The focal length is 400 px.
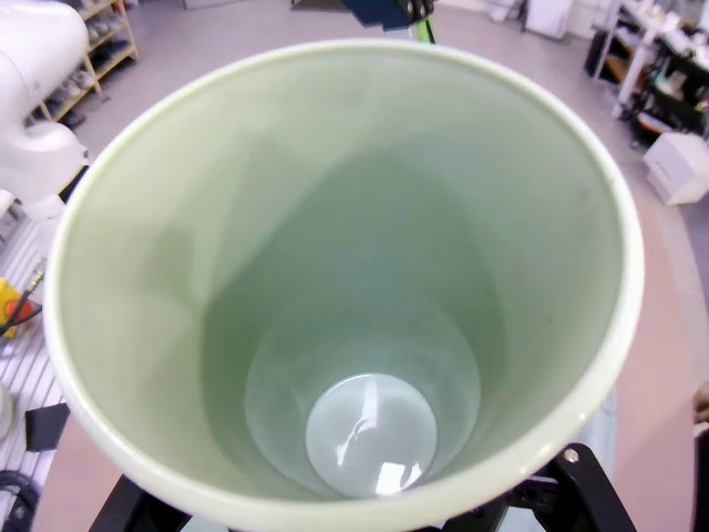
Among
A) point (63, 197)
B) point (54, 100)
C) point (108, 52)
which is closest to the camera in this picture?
point (63, 197)

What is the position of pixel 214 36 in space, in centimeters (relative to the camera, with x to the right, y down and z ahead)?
(-112.9, -185.1, 259.1)

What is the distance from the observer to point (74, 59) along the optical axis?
1.124ft

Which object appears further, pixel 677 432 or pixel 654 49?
pixel 654 49

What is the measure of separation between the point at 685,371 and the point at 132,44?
349.1cm

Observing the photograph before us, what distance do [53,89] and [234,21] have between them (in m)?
3.127

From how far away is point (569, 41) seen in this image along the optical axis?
8.873ft

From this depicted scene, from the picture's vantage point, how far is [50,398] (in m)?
0.430

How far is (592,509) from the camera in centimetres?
6.8

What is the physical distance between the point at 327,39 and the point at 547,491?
2952 millimetres

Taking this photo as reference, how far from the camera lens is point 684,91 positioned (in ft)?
5.281

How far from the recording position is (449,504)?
1.90 inches

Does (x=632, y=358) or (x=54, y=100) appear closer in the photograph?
(x=632, y=358)

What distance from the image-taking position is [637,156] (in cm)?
185.4

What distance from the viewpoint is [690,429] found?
10.59 inches

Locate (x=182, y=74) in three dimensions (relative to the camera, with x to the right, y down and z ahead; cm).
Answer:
(-118.0, -132.8, 225.8)

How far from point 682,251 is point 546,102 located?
6.734ft

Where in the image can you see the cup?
(355, 278)
